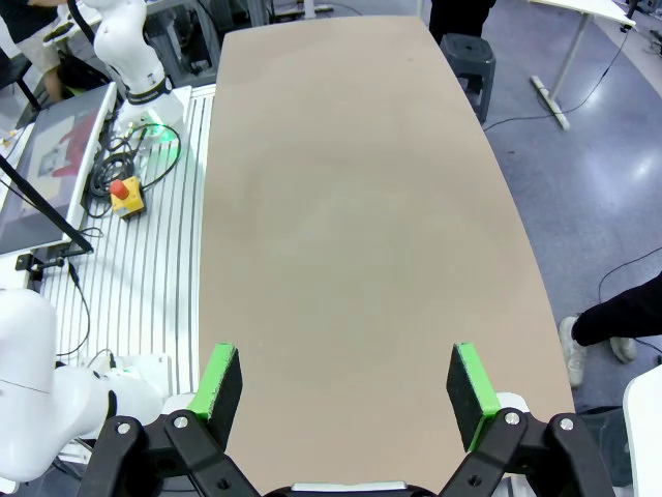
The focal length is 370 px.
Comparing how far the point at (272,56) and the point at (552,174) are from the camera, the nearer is the point at (272,56).
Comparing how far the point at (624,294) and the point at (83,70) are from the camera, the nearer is the point at (624,294).
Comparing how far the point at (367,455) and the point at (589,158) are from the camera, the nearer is the point at (367,455).
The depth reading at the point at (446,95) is 32 inches.
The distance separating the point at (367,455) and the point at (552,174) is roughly 75 inches.
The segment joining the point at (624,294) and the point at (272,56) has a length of 53 inches.
